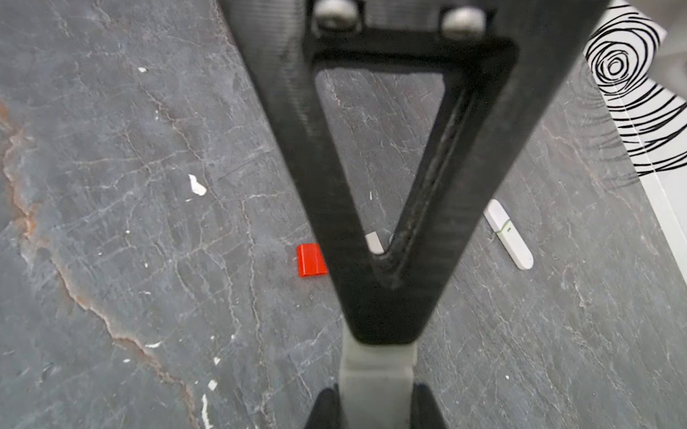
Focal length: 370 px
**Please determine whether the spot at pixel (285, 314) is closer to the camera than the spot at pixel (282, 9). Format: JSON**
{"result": false}

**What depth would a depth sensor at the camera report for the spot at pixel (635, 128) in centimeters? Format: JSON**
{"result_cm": 47.7}

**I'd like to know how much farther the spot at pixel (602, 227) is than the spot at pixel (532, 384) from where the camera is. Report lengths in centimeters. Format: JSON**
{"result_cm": 10.6}

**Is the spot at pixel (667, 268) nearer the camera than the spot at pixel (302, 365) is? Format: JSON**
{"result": false}

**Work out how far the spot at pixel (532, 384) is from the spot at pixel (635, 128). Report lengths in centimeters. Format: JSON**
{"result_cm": 40.8}

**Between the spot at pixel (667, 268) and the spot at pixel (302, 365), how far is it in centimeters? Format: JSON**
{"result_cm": 45.5}

